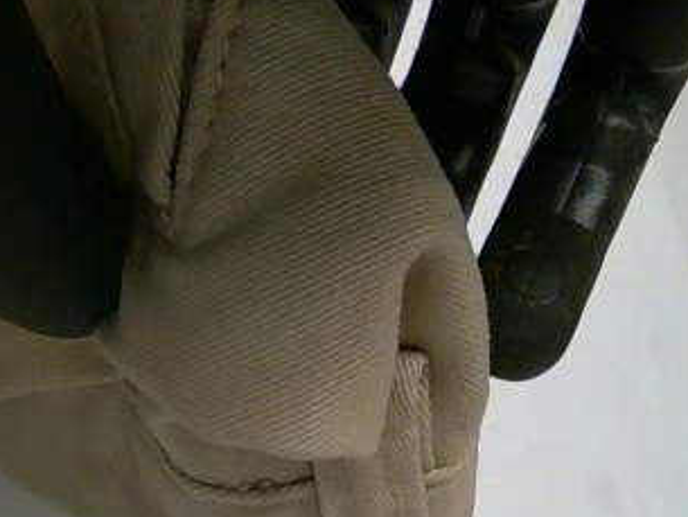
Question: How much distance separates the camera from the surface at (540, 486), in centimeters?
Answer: Somewhere near 30.9 centimeters.

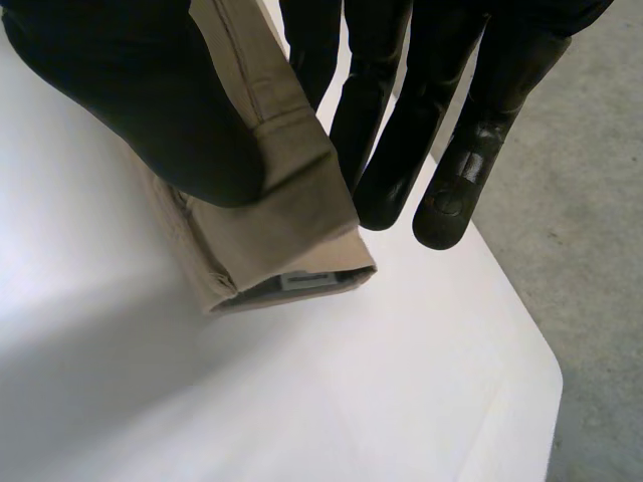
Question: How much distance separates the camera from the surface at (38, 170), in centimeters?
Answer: Somewhere near 25.5 centimeters.

